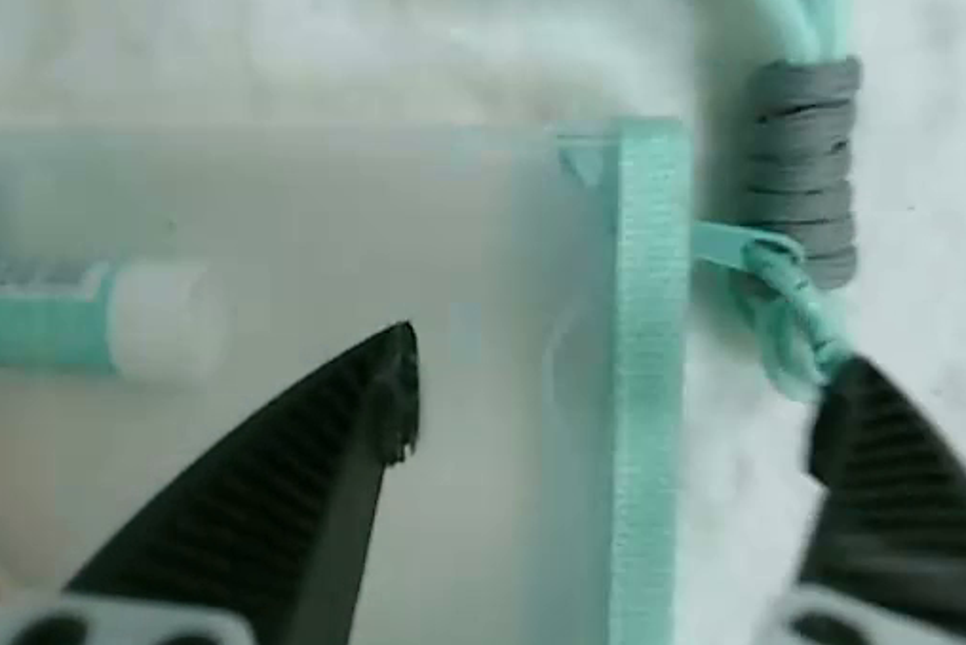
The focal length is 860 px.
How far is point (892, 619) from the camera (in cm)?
7.9
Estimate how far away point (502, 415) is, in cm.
19.1
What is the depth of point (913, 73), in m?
0.175
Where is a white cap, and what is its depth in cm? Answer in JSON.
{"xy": [166, 307], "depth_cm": 16.6}
